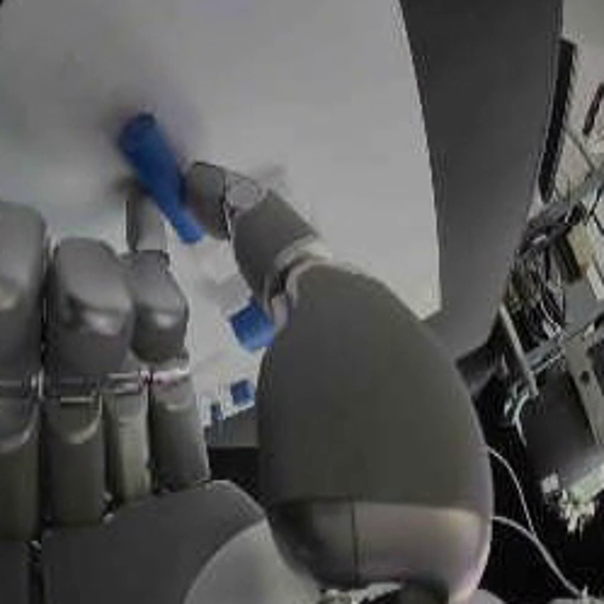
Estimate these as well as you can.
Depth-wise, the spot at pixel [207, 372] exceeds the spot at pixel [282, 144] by 0.15 metres.
